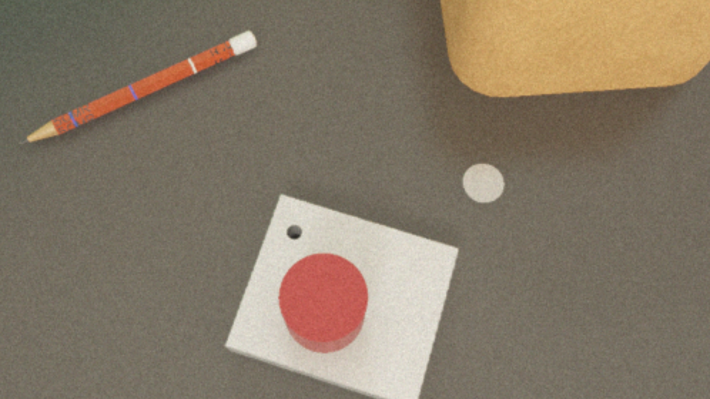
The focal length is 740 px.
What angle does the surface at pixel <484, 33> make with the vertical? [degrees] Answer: 0
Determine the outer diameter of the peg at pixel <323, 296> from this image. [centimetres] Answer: 4
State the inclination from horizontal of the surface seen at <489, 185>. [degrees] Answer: 0
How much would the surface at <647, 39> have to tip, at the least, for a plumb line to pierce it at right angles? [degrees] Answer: 90
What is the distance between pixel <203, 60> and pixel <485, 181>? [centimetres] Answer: 16
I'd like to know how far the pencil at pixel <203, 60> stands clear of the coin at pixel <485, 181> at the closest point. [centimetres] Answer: 13
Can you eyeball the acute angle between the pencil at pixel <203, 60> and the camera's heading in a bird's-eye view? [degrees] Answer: 57
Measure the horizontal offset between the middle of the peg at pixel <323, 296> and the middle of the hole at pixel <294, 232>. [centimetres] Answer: 4
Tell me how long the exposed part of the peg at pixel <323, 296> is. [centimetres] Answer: 4
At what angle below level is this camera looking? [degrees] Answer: 71
